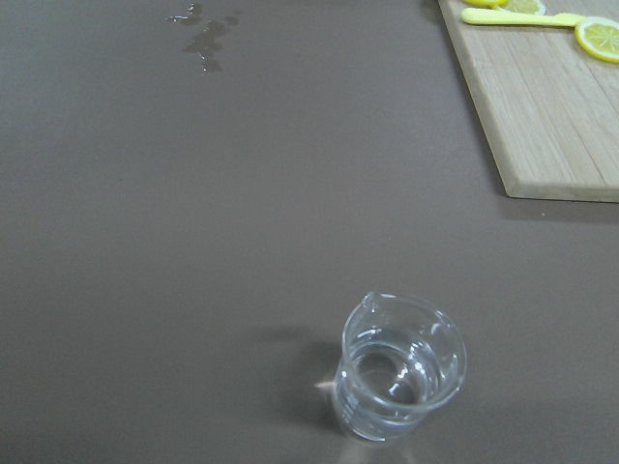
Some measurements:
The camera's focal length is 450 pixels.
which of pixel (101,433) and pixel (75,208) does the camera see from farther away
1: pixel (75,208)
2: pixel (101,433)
1
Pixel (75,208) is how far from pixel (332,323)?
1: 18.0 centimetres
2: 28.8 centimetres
1
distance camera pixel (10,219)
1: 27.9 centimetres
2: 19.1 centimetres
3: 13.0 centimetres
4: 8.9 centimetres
1
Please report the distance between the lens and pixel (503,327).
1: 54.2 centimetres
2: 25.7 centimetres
2
